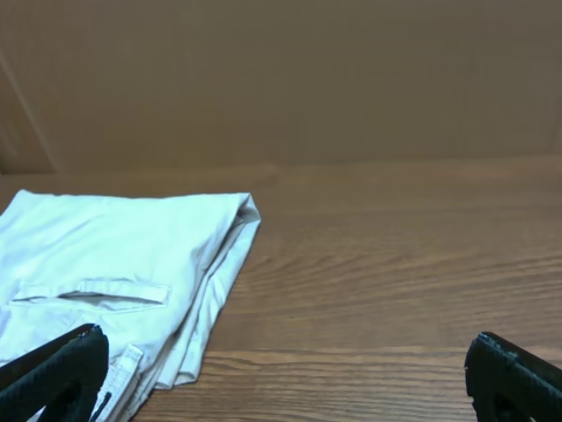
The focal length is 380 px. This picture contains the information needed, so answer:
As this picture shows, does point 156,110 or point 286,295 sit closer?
point 286,295

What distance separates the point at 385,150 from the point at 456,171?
0.110 metres

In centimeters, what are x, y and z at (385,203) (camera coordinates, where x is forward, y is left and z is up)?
(48.8, -13.6, 1.0)

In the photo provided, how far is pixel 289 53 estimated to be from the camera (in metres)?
0.530

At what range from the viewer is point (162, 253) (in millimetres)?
343

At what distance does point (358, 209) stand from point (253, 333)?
9.05 inches

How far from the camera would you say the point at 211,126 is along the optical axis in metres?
0.598

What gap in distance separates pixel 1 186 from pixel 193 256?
19.05 inches

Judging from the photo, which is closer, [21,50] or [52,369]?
[52,369]

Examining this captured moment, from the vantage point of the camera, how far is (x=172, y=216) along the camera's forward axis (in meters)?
0.396

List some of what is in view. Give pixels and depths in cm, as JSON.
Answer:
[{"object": "folded pale beige shorts", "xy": [90, 276], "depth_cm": 33.0}]

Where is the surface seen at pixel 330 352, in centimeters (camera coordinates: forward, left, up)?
(29.4, -3.9, -11.0)

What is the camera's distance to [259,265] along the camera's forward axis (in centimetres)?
39.6

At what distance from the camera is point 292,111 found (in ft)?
1.891

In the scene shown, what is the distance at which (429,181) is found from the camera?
1.744ft

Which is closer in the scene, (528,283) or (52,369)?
(52,369)

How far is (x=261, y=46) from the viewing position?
1.733 feet

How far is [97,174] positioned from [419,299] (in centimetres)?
55.4
